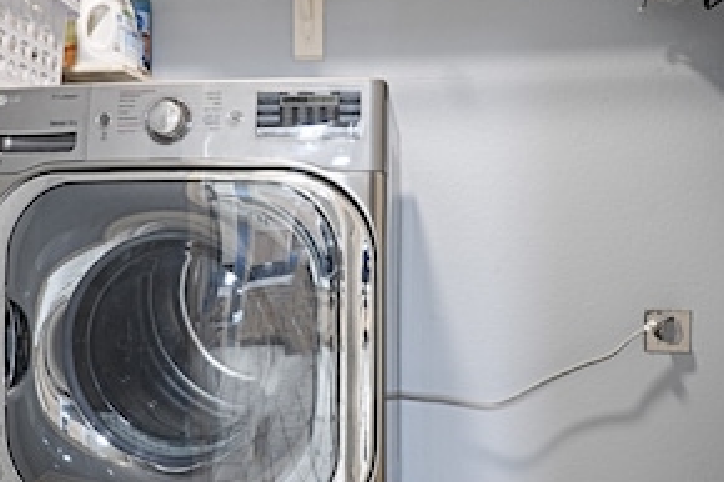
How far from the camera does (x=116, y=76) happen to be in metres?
1.62

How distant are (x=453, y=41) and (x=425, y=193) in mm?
389

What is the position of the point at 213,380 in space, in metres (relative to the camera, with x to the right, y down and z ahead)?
(-0.25, 0.23, 1.14)

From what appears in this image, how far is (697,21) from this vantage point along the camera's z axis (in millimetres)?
1748

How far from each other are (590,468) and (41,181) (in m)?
1.45

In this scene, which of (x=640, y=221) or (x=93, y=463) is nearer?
(x=93, y=463)

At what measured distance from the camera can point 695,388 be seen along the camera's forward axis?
5.91ft

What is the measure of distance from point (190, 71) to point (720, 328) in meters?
1.47

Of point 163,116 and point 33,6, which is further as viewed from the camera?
point 33,6

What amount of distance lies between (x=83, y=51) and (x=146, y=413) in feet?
2.99

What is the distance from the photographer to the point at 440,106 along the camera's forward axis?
5.92ft

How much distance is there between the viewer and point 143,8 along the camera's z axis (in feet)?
5.90

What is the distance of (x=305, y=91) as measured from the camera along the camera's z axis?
3.64ft

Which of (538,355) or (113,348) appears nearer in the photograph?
(113,348)

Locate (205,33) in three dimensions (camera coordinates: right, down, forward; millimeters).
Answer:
(-425, -558, 1839)

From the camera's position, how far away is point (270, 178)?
1.09 m

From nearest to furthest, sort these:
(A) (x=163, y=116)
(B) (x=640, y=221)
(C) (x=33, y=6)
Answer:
(A) (x=163, y=116) < (C) (x=33, y=6) < (B) (x=640, y=221)

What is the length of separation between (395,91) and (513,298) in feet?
1.96

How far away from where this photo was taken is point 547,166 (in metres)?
1.80

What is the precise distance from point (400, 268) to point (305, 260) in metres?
0.73

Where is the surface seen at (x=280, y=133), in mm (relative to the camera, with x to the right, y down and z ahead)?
(-133, -171, 1099)

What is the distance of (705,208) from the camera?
178 centimetres

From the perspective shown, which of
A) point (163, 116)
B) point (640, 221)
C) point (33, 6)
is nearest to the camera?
point (163, 116)
